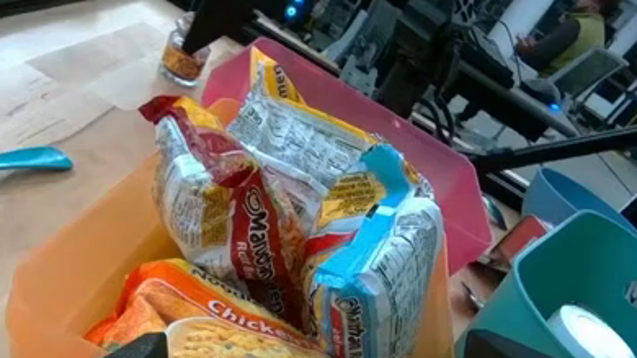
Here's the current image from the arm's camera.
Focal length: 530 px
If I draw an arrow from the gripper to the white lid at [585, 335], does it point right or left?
right

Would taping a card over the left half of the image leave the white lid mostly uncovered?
yes

